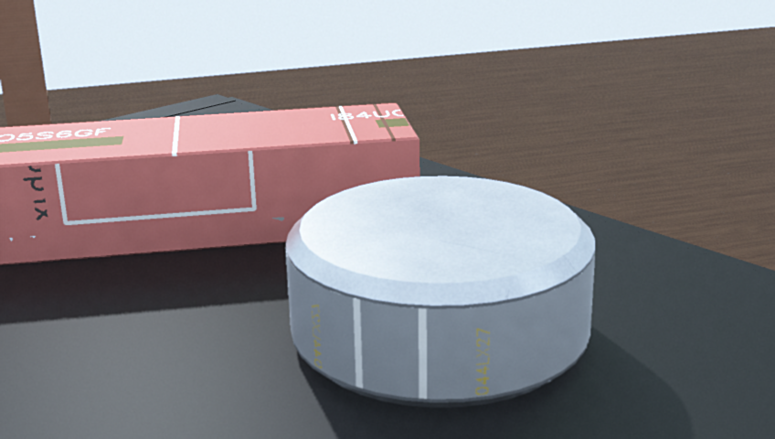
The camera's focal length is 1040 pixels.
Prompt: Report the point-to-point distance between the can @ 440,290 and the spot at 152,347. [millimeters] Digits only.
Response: 94

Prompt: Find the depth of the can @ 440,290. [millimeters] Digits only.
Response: 252

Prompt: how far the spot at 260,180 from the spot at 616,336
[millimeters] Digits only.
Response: 131

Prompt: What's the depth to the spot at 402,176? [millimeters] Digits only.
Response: 364

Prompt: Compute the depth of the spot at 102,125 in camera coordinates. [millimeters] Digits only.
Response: 380

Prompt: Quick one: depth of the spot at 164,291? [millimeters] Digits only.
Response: 332

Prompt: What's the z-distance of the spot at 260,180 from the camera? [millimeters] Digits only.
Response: 356

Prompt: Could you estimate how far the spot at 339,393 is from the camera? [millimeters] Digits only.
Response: 273

